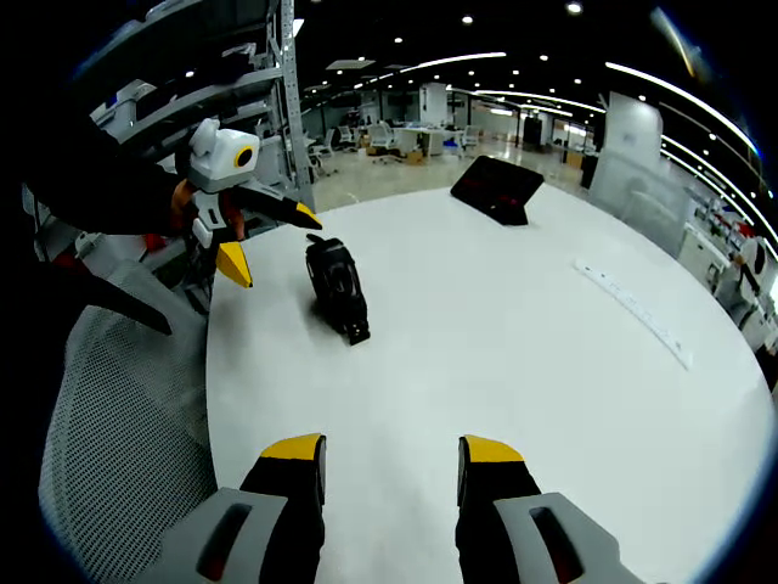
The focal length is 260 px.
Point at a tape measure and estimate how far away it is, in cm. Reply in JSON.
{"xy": [337, 284], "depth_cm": 26.3}
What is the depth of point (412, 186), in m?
2.91
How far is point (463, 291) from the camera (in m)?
0.32
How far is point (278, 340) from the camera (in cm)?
27.9
